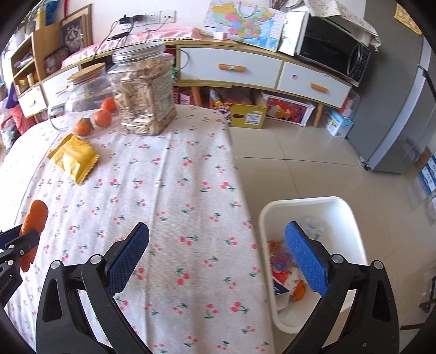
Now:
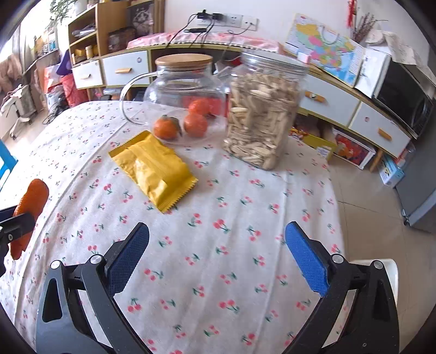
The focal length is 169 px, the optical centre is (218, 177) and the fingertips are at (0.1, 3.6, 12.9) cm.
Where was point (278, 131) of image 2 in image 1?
[148, 101]
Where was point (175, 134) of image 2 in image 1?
[89, 129]
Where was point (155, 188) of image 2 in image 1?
[74, 169]
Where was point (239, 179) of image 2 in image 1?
[131, 147]
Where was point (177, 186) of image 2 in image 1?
[86, 163]
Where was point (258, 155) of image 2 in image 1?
[143, 125]
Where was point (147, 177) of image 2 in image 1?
[70, 164]
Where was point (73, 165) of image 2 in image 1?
[28, 176]
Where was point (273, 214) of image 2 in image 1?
[154, 165]
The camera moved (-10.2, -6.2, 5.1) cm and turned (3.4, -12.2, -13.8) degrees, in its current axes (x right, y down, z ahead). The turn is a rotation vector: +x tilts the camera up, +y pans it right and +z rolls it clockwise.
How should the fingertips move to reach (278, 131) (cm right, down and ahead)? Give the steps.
Match in image 1: (148, 101)
Lens distortion: too large to triangulate
Estimated depth ≈ 19.3 cm
Right of the camera ≈ 7.4 cm
Down from the camera ≈ -5.8 cm
From the fingertips = (right, down, depth) - fingertips = (7.4, -5.8, 19.3) - (0.1, 3.6, 12.9) = (7.3, -9.4, 6.4) cm
Is that point where the fingertips would close? no
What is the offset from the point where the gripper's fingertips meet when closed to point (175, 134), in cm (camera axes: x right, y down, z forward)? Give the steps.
Match in image 1: (89, 129)
Lens distortion: too large to triangulate
Estimated depth ≈ 25.0 cm
Right of the camera ≈ -6.6 cm
Down from the camera ≈ -6.8 cm
From the fingertips = (right, down, depth) - fingertips = (-6.6, -6.8, 25.0) - (0.1, 3.6, 12.9) = (-6.7, -10.4, 12.1) cm
Is that point where the fingertips would close? no
